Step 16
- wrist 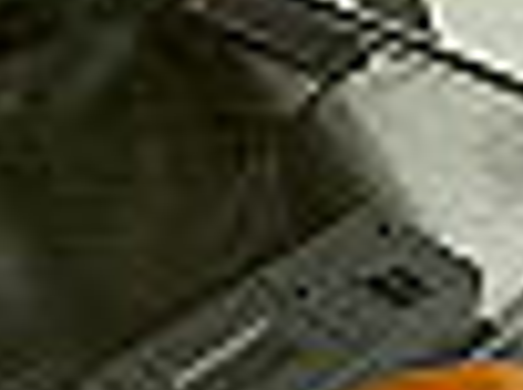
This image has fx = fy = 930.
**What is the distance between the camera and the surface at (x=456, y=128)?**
That's 607 millimetres.

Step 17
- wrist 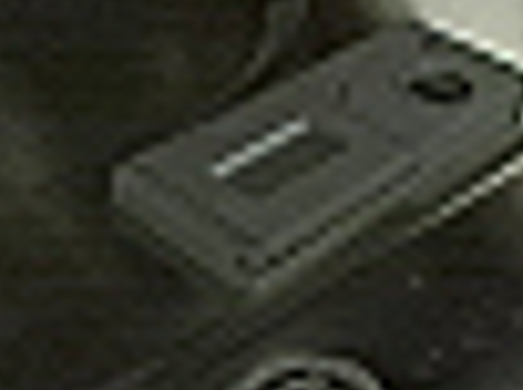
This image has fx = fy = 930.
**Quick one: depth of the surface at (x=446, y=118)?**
Looks like 406 millimetres.

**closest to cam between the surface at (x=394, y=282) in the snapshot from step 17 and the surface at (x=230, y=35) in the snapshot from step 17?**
The surface at (x=394, y=282) in the snapshot from step 17 sits closer.

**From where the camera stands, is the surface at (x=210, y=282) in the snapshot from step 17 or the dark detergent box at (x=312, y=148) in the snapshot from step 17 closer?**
the surface at (x=210, y=282) in the snapshot from step 17

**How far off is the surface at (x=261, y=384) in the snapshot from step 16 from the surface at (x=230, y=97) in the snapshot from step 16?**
About 307 millimetres.

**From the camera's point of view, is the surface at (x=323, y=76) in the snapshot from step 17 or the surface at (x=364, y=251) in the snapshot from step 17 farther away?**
The surface at (x=323, y=76) in the snapshot from step 17 is deeper.

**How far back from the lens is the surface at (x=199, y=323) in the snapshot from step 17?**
That's 303 millimetres.

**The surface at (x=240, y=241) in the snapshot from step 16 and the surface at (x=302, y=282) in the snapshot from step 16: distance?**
Around 78 millimetres.

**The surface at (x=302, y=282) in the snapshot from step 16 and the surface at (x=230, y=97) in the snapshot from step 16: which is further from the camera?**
The more distant is the surface at (x=230, y=97) in the snapshot from step 16.

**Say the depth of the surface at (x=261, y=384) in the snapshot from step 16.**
The surface at (x=261, y=384) in the snapshot from step 16 sits about 379 millimetres away.

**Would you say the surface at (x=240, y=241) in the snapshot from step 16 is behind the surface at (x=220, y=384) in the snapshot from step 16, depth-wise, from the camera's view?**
Yes

